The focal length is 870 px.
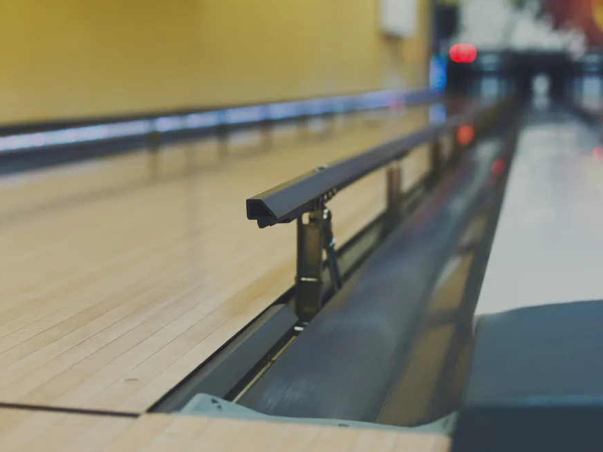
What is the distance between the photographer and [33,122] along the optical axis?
7.37m

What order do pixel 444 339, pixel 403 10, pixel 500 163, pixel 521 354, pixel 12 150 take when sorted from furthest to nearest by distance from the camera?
pixel 403 10 → pixel 500 163 → pixel 12 150 → pixel 444 339 → pixel 521 354

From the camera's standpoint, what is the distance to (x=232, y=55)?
10372 mm

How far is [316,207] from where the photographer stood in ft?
9.55

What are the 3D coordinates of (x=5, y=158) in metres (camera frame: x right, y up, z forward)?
(-2.19, 0.50, 6.45)

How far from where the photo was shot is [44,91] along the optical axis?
7.75 m

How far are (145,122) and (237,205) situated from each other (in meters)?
2.64

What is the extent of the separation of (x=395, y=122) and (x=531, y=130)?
4.13 m

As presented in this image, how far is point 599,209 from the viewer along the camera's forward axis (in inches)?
153

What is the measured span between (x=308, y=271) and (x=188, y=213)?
1.96m

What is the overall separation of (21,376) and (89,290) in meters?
0.93

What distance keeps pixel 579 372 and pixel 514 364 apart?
0.13 m

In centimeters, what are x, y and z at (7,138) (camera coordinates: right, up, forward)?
(-189, 56, 560)

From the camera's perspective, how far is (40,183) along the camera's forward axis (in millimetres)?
5964

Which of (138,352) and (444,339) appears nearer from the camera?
(138,352)

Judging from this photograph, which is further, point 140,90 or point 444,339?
point 140,90

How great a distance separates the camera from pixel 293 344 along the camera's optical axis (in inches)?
97.6

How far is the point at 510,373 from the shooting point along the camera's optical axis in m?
1.68

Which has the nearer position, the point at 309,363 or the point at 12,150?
the point at 309,363

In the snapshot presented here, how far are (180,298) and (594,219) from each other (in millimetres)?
1776

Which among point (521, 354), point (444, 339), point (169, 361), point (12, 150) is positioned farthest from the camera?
point (12, 150)

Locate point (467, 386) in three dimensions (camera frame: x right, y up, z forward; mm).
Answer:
(316, -305, 1646)

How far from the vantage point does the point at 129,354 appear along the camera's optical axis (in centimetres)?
227
